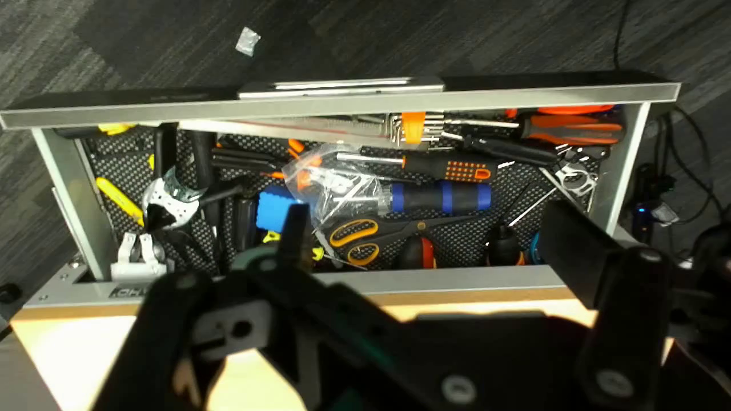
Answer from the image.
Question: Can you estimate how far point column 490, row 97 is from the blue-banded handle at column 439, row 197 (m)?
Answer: about 0.123 metres

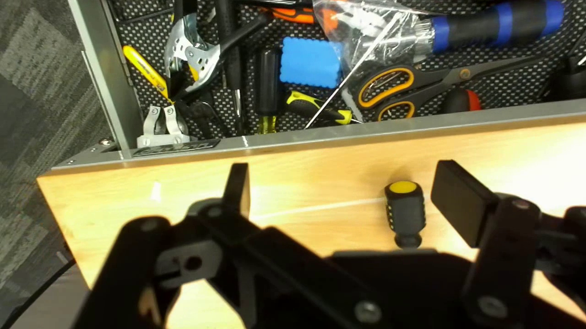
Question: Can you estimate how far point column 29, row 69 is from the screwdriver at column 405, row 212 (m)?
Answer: about 1.553 metres

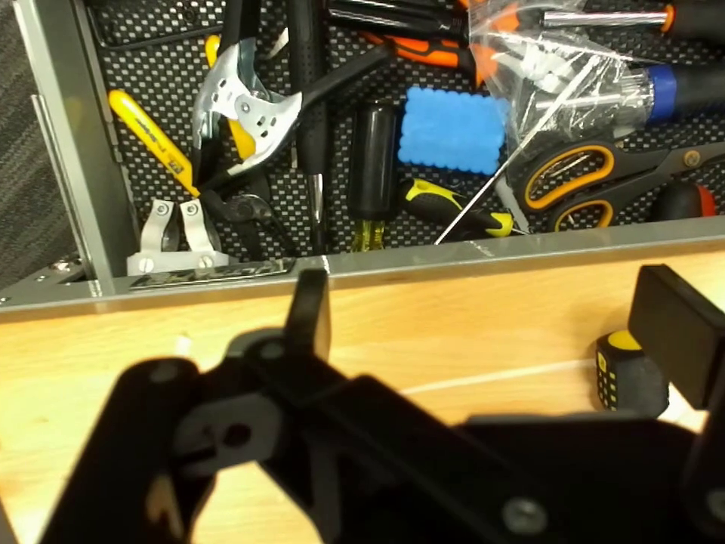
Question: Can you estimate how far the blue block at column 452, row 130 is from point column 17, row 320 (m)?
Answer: about 0.278 metres

